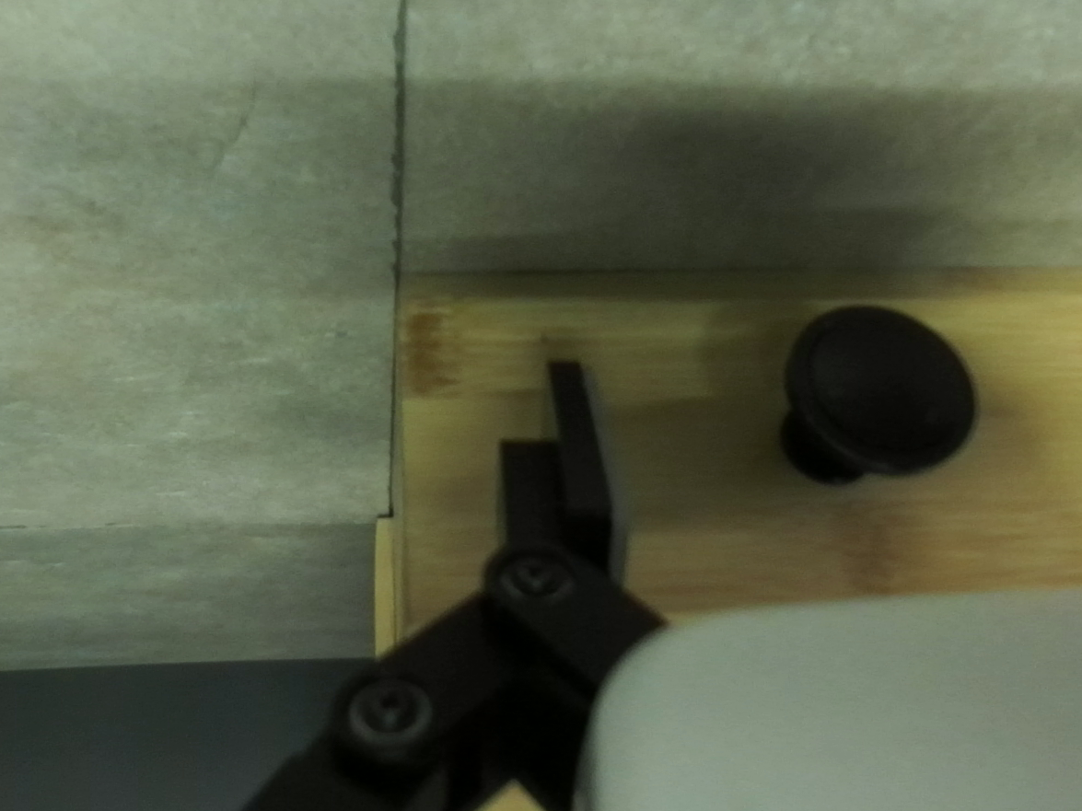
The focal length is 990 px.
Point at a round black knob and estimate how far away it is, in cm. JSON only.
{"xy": [882, 393], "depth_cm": 15.9}
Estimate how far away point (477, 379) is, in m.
0.182
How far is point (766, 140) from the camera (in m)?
0.160
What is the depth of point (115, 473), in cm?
29.2
